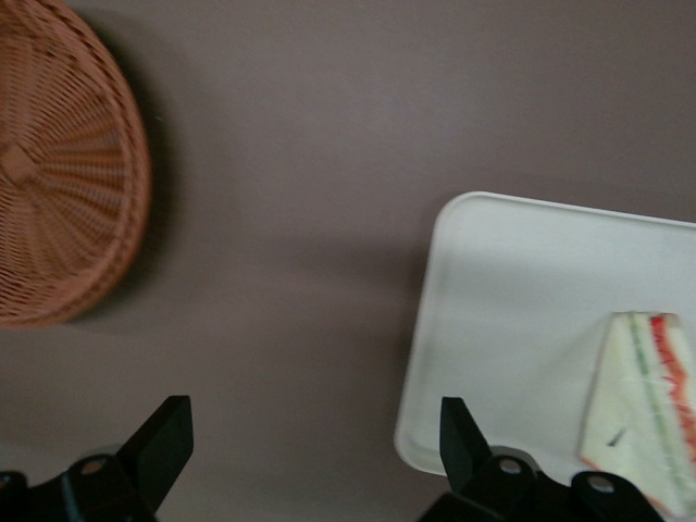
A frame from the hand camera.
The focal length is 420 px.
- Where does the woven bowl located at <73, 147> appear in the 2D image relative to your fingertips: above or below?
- In the 2D image, the woven bowl located at <73, 147> is above the fingertips.
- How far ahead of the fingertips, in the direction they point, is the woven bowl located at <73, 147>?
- 23.6 cm from the fingertips.
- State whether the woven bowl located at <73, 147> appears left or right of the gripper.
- Easy: left.
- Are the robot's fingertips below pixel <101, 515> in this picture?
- No.
